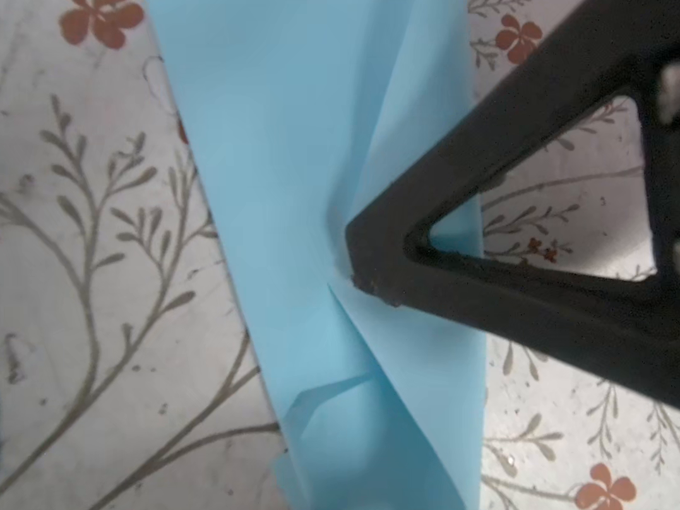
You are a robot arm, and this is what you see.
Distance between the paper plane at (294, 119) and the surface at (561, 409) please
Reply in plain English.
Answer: Best guess: 3.9 in.
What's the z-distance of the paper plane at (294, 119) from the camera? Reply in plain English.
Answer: I'd say 4.3 in.
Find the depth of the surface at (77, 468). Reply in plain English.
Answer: It's roughly 3.6 in from the lens.
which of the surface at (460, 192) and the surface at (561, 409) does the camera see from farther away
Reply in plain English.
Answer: It would be the surface at (561, 409).
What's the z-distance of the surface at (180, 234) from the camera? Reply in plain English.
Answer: It's 4.0 in away.
